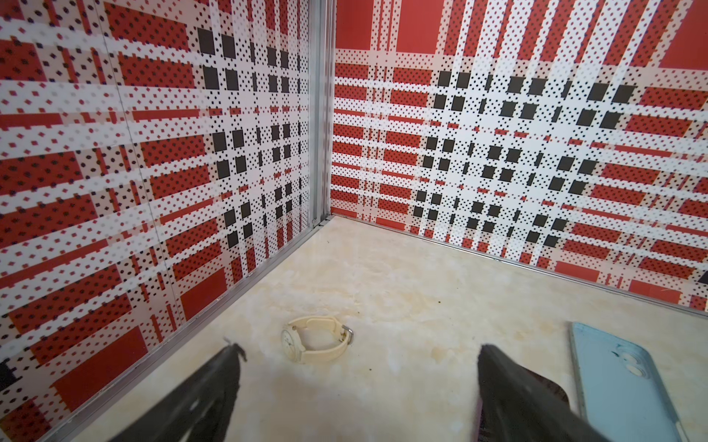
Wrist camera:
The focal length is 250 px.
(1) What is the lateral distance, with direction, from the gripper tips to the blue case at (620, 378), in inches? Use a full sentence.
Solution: The horizontal offset in the image from the tool tip to the blue case at (620, 378) is 11.1 in to the right.
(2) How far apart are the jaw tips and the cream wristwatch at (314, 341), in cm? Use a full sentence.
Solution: The cream wristwatch at (314, 341) sits 19.9 cm from the gripper's fingertips.
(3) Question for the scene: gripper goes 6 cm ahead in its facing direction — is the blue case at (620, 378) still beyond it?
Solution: Yes.
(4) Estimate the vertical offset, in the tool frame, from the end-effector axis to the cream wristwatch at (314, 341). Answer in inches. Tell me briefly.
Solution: It's 5.8 in down.
